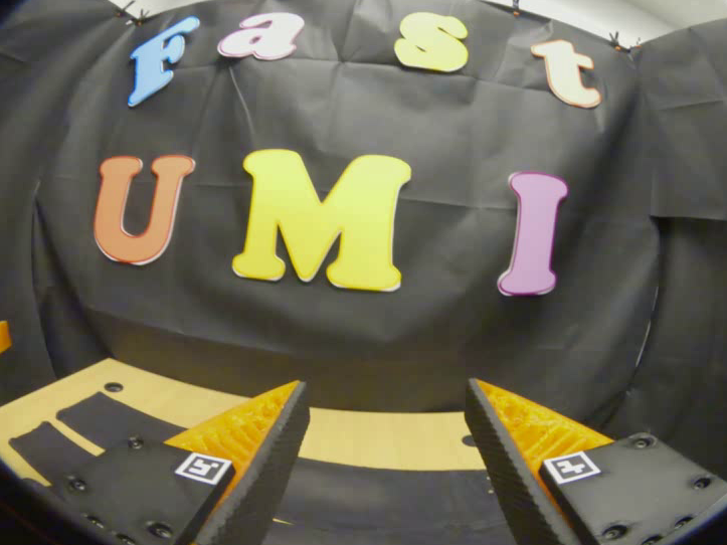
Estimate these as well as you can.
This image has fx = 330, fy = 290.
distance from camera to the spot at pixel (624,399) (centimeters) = 73.5
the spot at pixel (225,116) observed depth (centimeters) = 70.4
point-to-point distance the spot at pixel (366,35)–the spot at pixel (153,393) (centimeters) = 129.5
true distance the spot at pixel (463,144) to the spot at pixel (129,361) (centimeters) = 113.0
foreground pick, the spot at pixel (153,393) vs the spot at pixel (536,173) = spot at pixel (153,393)
